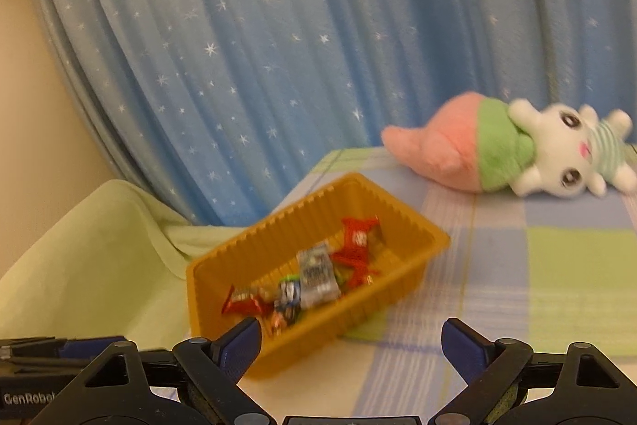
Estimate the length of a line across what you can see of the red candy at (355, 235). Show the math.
Real size ≈ 5.8 cm
Edges: (348, 265), (360, 219)
Size in the image = √((360 − 348)² + (265 − 219)²) = 48 px
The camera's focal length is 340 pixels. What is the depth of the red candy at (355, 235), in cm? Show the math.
Distance = focal length × real size ÷ size in the image = 340 × 5.8 ÷ 48 = 41.1 cm
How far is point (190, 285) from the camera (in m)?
0.391
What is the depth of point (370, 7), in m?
0.528
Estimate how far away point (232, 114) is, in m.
0.800
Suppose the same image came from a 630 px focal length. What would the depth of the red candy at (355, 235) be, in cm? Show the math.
Distance = focal length × real size ÷ size in the image = 630 × 5.8 ÷ 48 = 76.1 cm
